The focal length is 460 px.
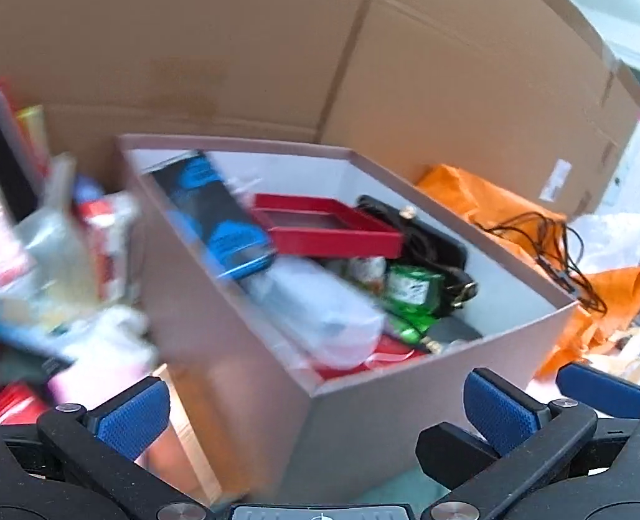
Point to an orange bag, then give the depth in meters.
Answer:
[505,207], 0.686 meters

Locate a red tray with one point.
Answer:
(325, 223)

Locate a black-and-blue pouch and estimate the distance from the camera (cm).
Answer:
[213,213], 31.3 cm

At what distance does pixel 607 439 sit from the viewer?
81 millimetres

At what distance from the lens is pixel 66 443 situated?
0.251 ft

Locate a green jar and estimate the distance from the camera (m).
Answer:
(415,285), 0.365 m

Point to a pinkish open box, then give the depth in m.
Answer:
(362, 394), 0.184 m

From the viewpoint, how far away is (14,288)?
22.0cm

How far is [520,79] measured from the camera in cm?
62.9

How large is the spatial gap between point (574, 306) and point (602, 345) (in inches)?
12.18

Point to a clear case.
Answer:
[319, 307]

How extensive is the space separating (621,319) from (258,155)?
1.881ft

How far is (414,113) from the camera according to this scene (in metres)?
0.545

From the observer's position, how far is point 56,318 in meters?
0.276

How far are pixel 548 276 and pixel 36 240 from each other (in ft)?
2.173

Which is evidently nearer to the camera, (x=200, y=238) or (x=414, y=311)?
(x=200, y=238)

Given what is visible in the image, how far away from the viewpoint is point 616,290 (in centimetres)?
64.0

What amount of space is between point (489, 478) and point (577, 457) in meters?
0.031

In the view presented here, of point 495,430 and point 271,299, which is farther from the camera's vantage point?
point 271,299

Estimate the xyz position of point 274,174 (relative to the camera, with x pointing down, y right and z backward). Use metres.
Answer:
(-0.088, -0.047, -0.475)

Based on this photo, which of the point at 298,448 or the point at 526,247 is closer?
the point at 298,448

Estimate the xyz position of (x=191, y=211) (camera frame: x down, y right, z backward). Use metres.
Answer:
(-0.034, -0.088, -0.313)

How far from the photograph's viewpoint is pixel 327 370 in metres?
0.251
